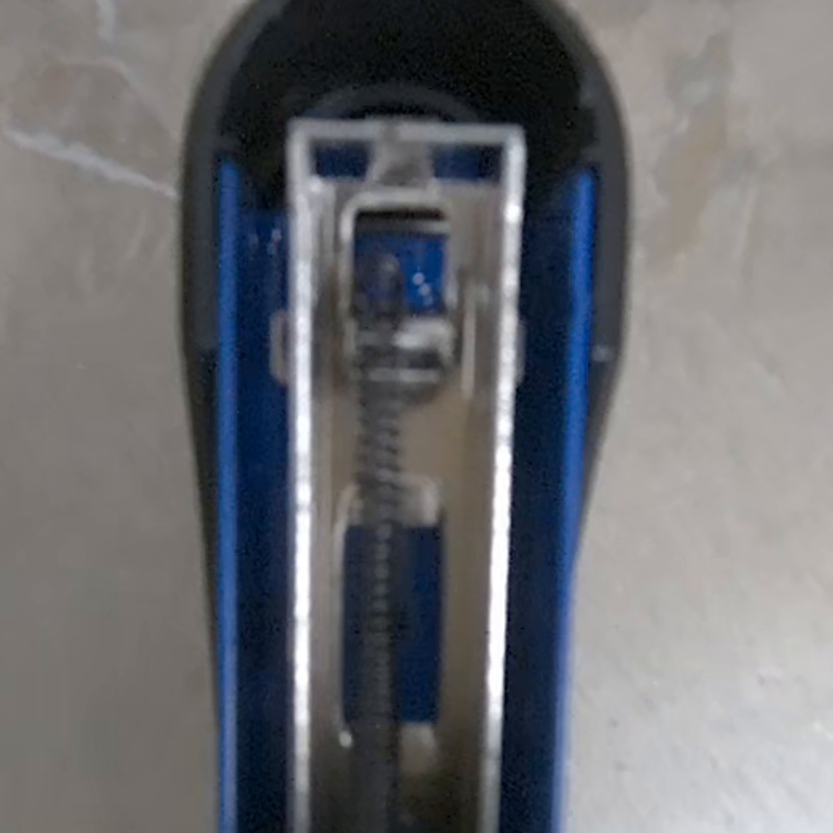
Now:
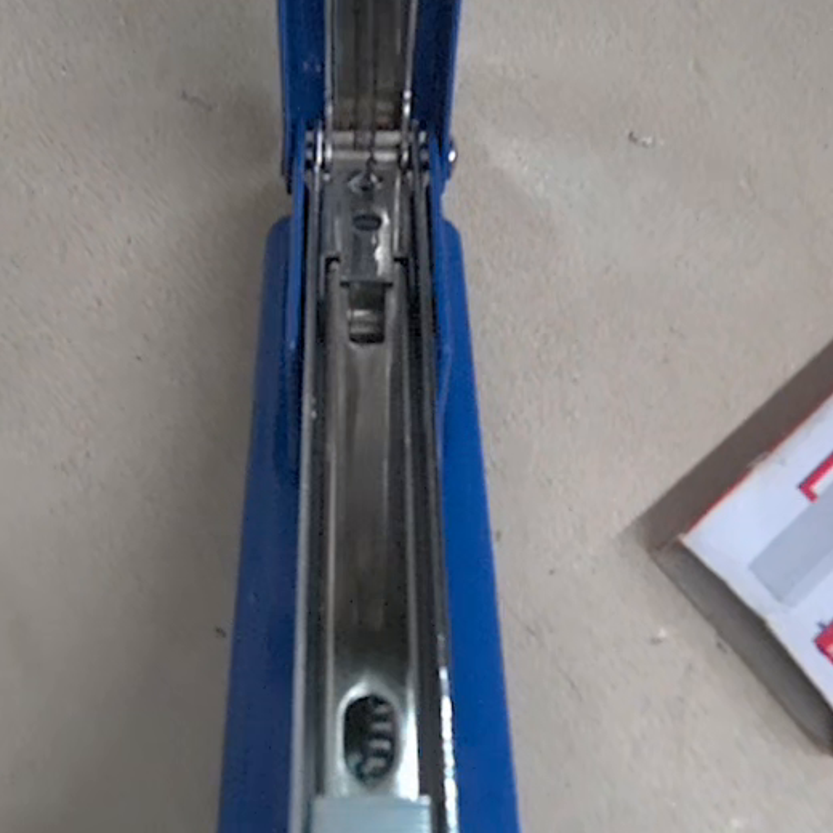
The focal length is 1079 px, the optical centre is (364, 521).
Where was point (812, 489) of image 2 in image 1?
out of view
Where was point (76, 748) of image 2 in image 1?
out of view
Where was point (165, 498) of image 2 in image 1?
out of view
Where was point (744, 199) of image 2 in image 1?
out of view
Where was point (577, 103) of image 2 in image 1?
out of view
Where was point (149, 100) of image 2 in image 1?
out of view
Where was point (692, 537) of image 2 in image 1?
out of view
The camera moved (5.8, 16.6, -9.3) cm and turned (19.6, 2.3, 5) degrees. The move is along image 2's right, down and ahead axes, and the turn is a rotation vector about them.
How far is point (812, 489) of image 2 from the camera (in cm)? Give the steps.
Match in image 1: out of view, so can't triangulate
Depth ≈ 16.6 cm
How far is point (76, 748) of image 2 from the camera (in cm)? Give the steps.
Match in image 1: out of view, so can't triangulate
Depth ≈ 15.6 cm
